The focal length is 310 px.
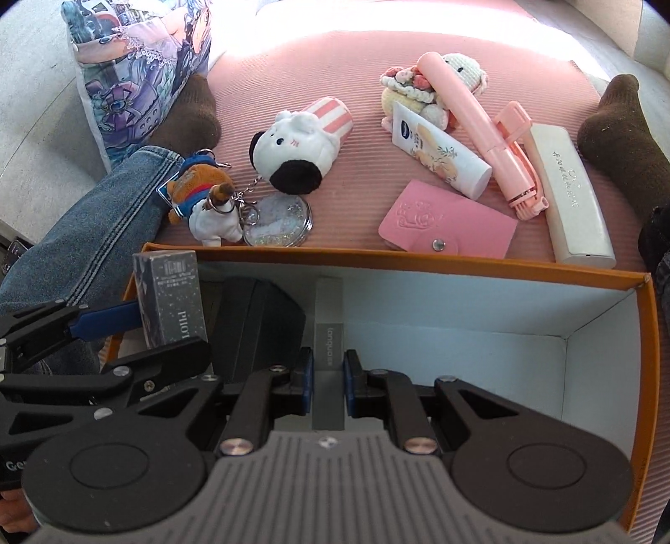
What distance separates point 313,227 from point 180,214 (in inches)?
5.22

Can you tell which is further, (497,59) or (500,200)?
(497,59)

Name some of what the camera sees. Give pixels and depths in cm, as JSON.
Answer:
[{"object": "thin grey box", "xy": [329, 335], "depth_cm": 12.4}, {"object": "white case", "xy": [574, 193], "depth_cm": 20.0}, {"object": "cream tube", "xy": [440, 151], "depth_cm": 24.1}, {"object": "pink stick", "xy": [473, 126], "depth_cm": 22.5}, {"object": "pink wallet", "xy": [444, 222], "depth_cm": 23.3}, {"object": "bear keychain", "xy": [201, 188], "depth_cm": 28.7}]

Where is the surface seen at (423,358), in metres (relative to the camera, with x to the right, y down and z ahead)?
(0.067, 0.057, 0.212)

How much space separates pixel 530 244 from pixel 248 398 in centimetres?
24.7

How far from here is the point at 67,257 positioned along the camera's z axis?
21.7 centimetres

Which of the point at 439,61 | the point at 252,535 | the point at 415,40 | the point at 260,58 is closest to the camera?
the point at 252,535

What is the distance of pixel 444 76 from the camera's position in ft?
0.740

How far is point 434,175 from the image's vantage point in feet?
0.906

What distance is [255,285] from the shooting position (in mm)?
184

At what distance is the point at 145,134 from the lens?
1.134ft

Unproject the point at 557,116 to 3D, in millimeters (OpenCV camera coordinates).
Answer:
(281, -201, 268)

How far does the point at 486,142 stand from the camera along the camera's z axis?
22.3 centimetres

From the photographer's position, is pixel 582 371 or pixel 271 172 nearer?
pixel 582 371

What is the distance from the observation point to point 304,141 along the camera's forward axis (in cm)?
25.8

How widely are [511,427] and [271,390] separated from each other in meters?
0.065

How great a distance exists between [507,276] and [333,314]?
0.260 ft

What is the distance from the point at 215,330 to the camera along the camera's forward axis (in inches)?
6.97
